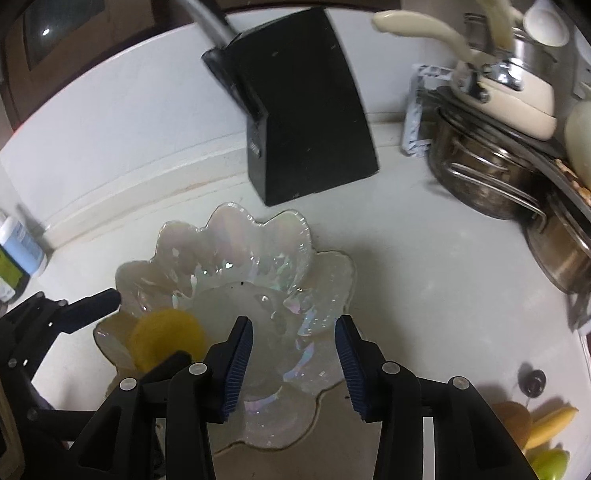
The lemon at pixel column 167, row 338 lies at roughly 14 centimetres from the camera.
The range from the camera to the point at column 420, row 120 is 32 centimetres.
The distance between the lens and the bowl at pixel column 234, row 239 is 21 centimetres.
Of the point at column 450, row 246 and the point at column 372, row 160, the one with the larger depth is the point at column 372, row 160.
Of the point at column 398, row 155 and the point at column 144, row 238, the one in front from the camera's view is the point at column 144, row 238.
